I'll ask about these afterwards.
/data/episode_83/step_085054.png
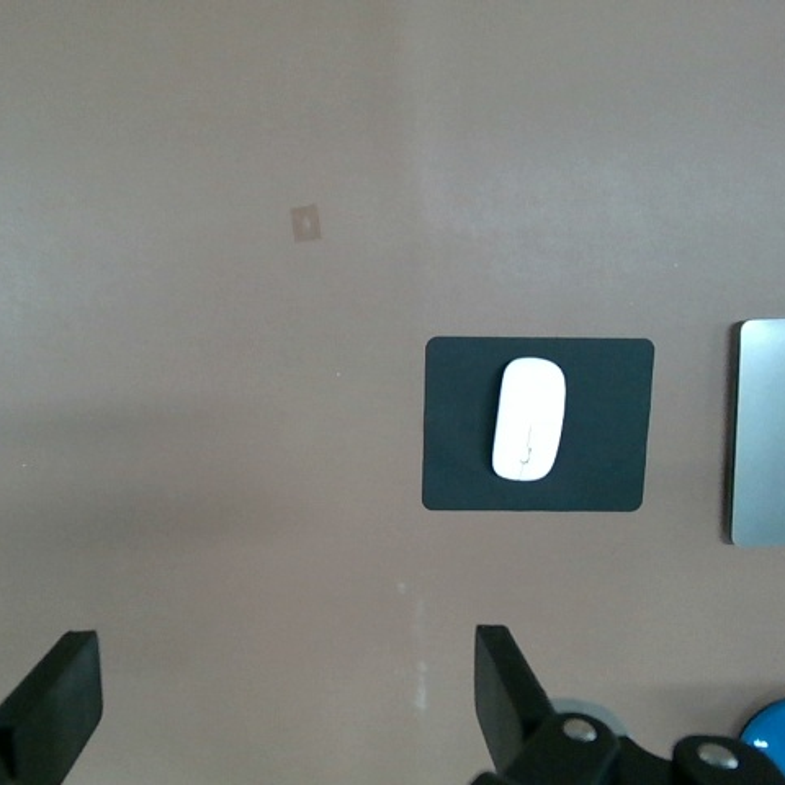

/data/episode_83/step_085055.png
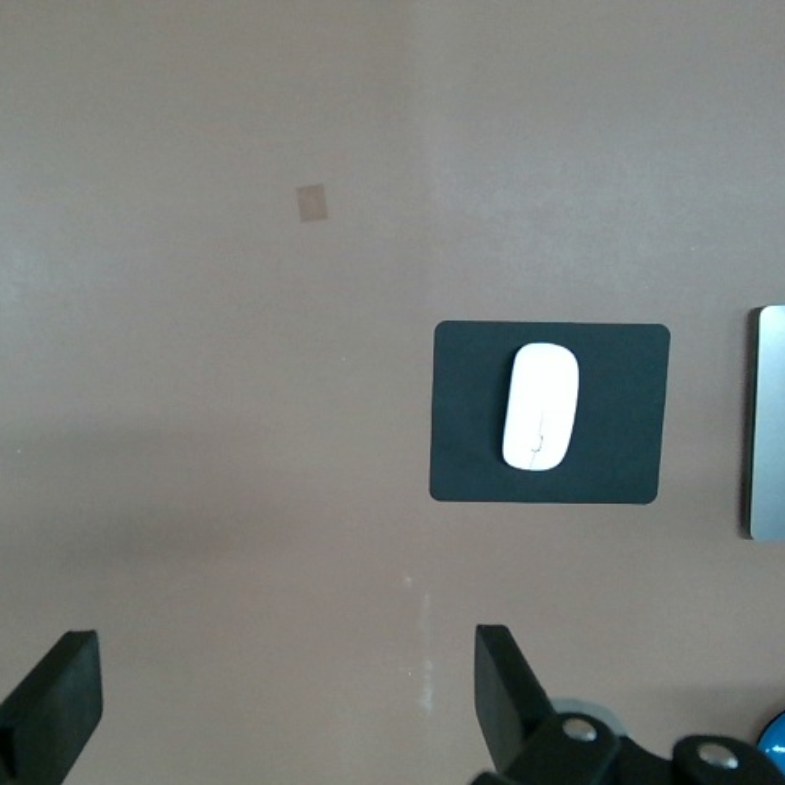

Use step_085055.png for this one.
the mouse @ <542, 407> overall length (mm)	111
